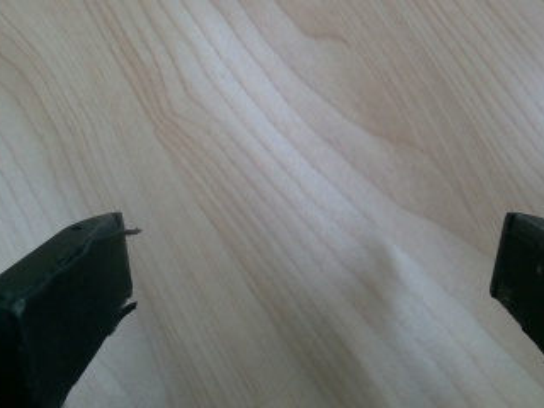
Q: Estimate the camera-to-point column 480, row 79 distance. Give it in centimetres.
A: 14.9 cm
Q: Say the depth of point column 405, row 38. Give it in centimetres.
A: 15.1 cm
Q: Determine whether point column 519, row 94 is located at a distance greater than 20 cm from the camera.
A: No
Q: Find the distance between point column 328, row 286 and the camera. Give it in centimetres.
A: 13.5 cm
